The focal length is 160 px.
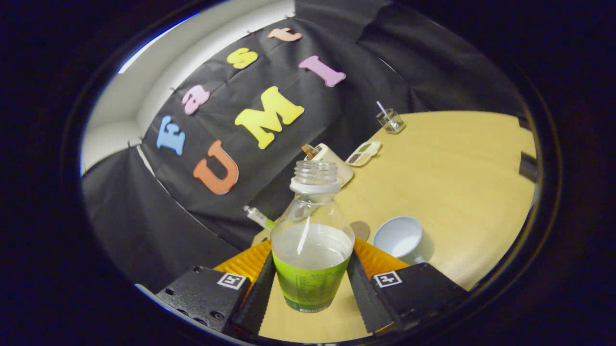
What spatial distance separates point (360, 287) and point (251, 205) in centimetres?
88.9

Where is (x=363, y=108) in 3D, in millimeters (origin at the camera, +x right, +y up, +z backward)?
(298, 450, -788)

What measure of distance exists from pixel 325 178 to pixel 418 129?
0.65m

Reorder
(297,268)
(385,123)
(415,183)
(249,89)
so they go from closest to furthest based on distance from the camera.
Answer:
1. (297,268)
2. (415,183)
3. (385,123)
4. (249,89)

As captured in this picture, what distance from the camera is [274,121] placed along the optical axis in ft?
2.58

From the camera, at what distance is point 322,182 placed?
0.10 m

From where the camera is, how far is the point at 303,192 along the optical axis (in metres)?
0.10

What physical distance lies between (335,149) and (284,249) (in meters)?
0.79

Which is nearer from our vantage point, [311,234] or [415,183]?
[311,234]

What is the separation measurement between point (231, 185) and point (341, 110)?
810mm

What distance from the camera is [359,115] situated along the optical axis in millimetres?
797

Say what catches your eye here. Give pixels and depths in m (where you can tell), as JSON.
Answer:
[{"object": "straw", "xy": [382, 107]}, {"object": "small brown round coaster", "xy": [360, 229], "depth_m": 0.362}, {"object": "table", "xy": [461, 183]}, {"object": "white cup", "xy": [398, 236]}, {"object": "small palette-like tray", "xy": [364, 152]}]

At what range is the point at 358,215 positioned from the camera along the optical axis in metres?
0.42

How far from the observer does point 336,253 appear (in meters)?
0.09

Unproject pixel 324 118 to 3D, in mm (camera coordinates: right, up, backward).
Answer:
(66, 361, -790)

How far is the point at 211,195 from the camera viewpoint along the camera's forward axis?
2.717 feet

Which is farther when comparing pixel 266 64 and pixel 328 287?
pixel 266 64

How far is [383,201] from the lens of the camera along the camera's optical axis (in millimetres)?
389
